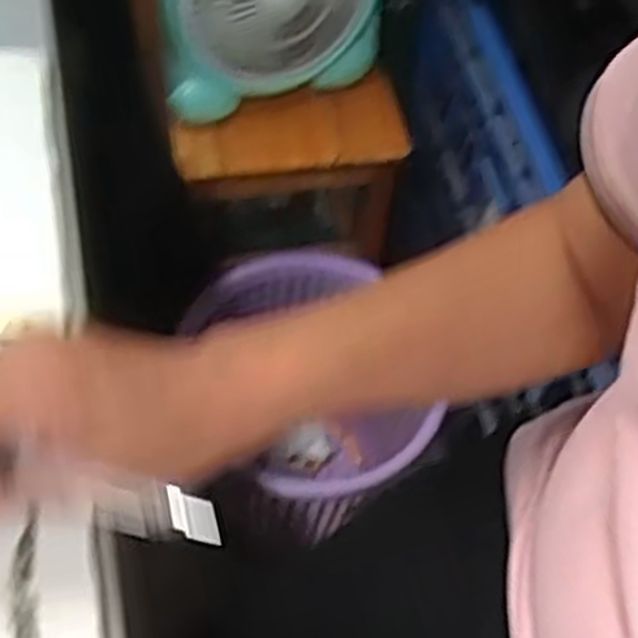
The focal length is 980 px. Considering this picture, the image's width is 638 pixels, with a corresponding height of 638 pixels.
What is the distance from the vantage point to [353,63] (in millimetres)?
974

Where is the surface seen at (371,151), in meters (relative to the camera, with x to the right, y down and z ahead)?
(0.051, -0.161, 0.936)

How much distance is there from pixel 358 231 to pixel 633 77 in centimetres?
71.6

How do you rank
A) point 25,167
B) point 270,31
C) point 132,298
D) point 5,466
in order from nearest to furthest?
point 5,466
point 25,167
point 270,31
point 132,298

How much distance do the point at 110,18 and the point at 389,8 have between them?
359 millimetres

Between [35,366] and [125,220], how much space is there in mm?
951

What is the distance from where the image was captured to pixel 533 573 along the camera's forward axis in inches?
16.80

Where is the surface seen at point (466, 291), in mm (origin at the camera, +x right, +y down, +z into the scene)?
(64, -12, 425)

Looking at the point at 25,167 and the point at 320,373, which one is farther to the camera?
the point at 25,167

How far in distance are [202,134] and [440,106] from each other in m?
0.346

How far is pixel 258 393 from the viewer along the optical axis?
371 millimetres

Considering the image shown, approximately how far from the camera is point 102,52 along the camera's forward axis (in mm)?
1220

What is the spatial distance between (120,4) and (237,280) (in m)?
0.382

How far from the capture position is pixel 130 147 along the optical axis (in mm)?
1176

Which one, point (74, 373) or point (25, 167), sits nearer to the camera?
point (74, 373)

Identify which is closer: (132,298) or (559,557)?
(559,557)

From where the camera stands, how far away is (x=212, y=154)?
3.016 ft

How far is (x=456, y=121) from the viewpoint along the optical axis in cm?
108.7

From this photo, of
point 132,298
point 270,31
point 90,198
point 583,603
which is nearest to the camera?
point 583,603

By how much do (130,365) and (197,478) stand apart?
0.158ft

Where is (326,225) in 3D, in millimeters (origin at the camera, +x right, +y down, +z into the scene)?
(10, -134, 1401)

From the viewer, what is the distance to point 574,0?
902 mm

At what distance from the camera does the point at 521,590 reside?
1.427 feet
